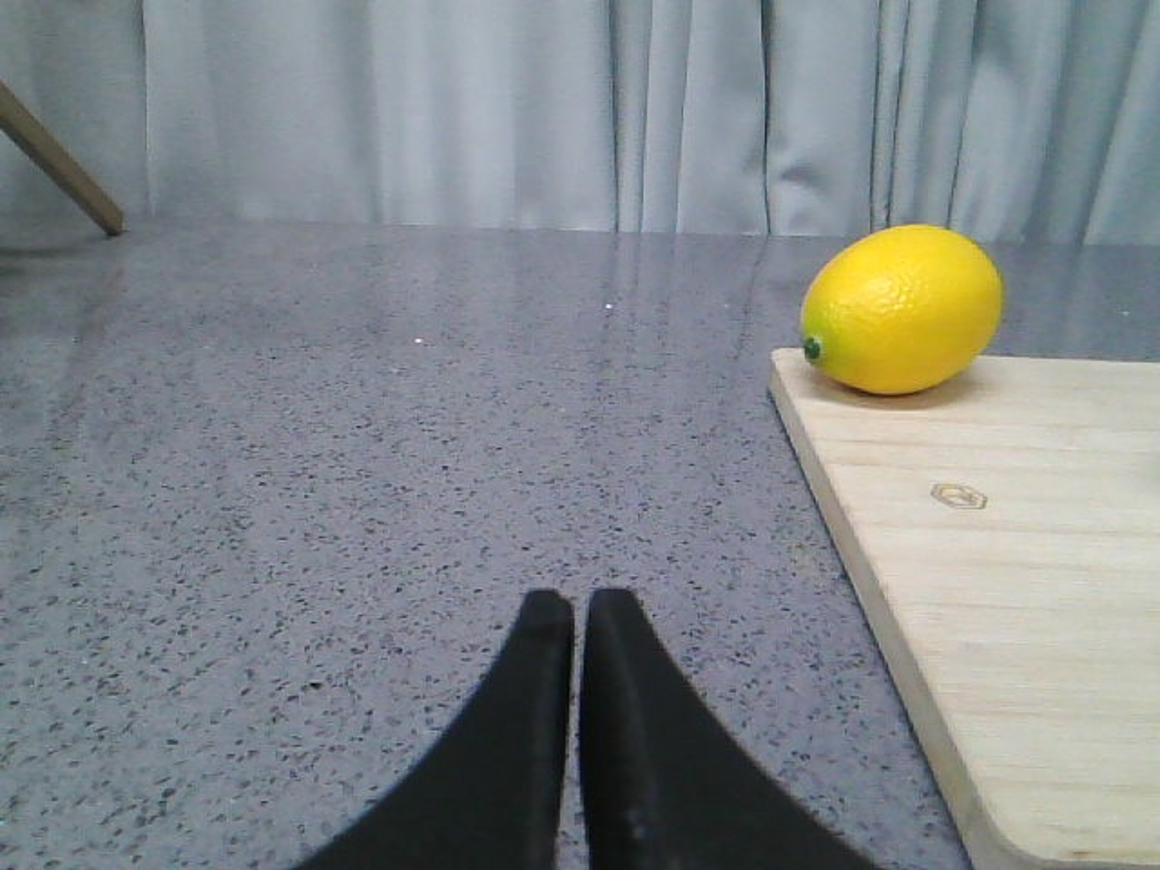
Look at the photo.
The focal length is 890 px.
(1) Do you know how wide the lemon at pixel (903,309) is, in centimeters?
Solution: about 7.7cm
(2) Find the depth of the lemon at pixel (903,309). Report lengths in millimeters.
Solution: about 344mm
